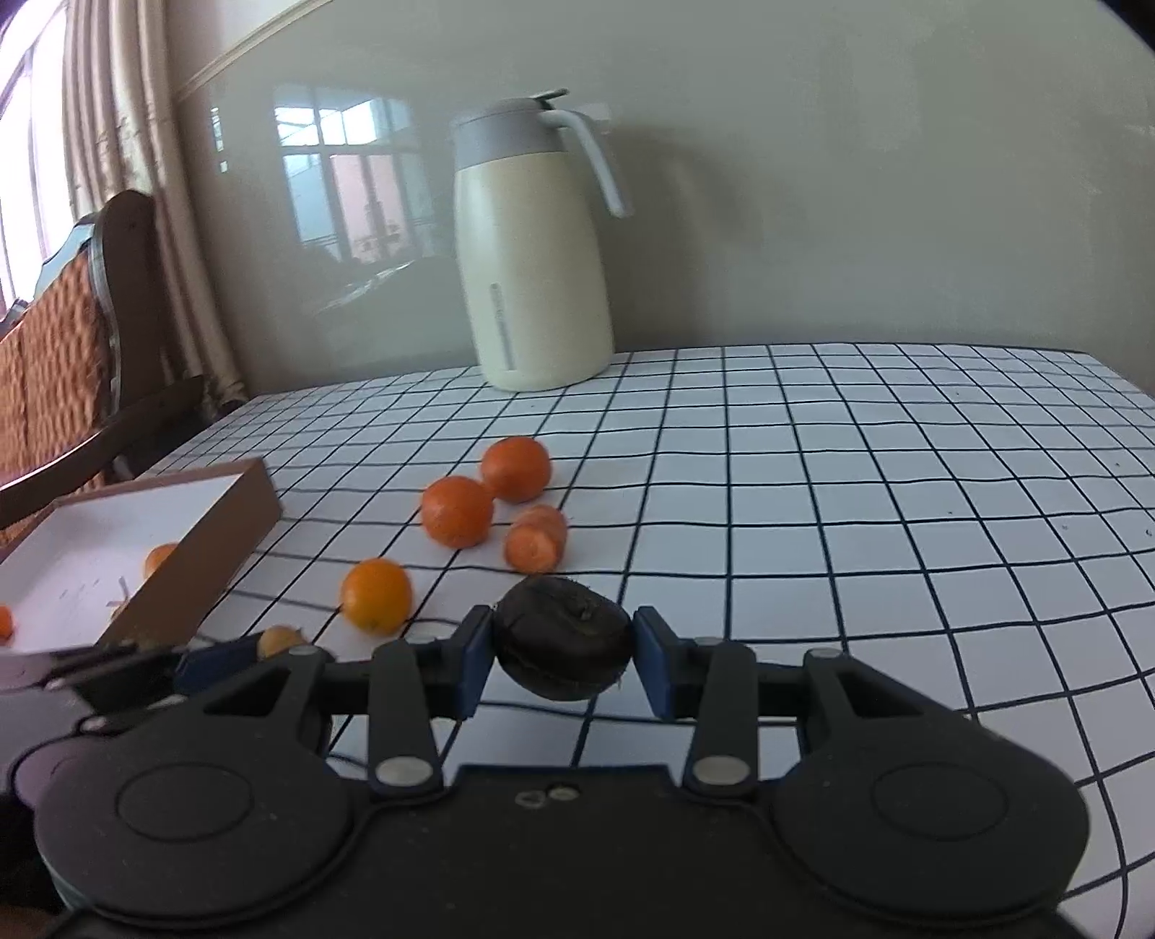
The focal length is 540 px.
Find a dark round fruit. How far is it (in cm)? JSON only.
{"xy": [563, 640], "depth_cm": 12.2}
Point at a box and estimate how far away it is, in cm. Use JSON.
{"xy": [130, 516], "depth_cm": 37.1}
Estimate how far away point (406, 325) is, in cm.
64.3
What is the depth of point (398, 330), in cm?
65.0
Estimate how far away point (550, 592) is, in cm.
13.3
